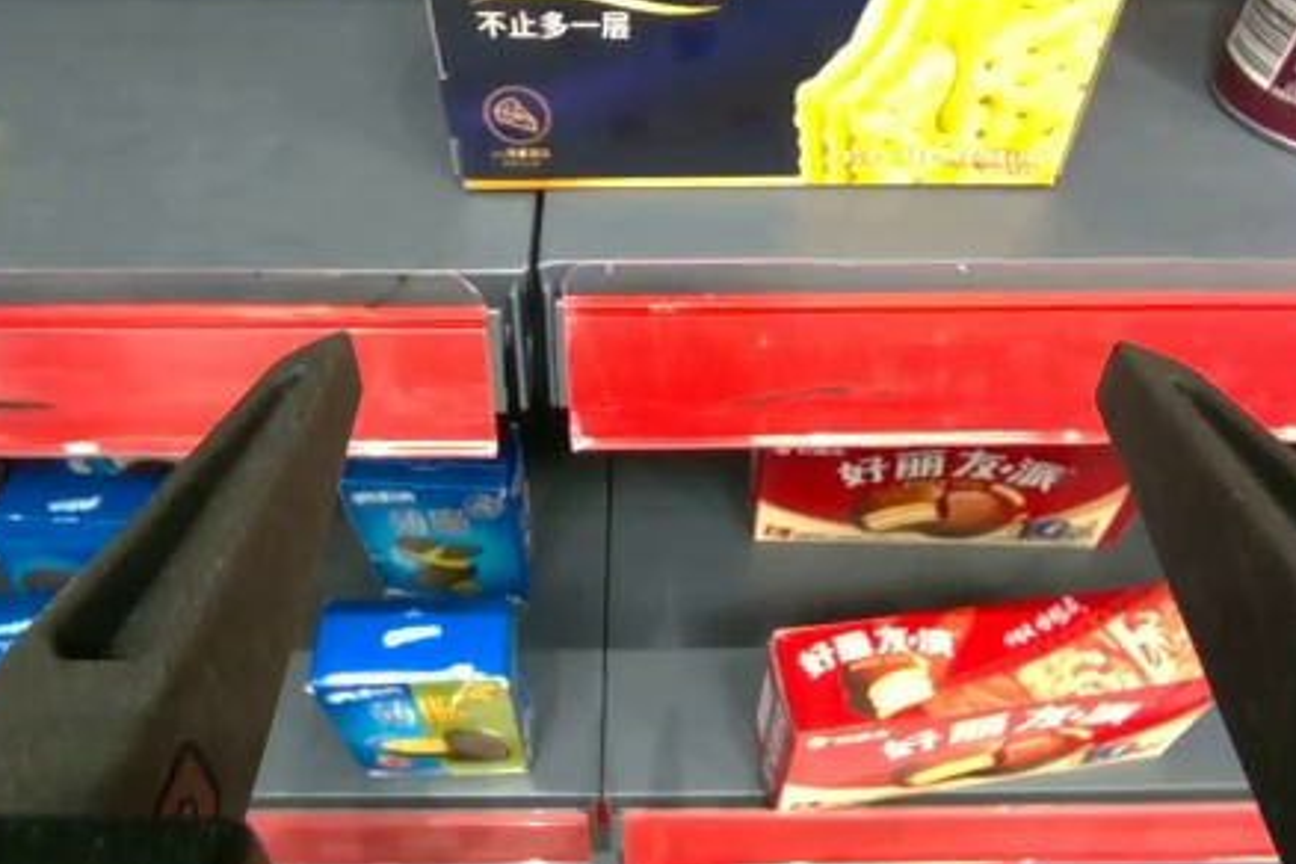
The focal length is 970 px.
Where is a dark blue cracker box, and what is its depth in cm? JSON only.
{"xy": [418, 690], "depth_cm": 47.2}
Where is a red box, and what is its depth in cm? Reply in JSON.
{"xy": [1043, 498], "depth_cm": 61.7}
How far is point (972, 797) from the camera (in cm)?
54.7
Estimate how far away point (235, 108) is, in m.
0.28
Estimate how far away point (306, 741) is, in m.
0.56
